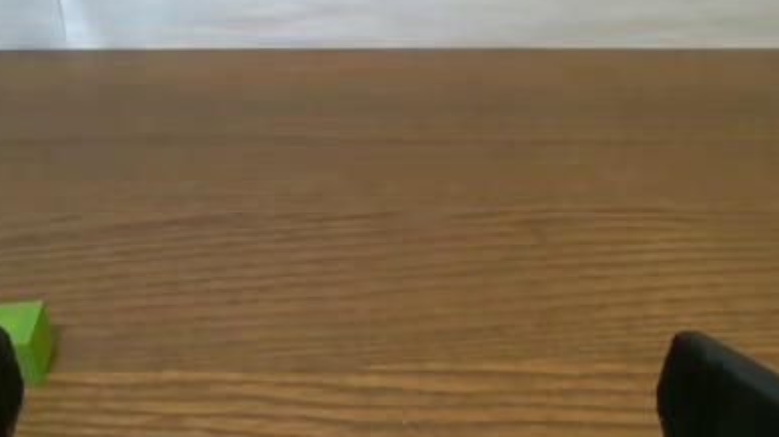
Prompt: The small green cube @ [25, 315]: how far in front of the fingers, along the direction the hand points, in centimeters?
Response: Approx. 15.7 cm

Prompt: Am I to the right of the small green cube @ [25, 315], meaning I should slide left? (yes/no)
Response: Yes

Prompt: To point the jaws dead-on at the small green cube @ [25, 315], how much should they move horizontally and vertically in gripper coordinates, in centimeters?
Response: 14.7 cm left and 13.2 cm down

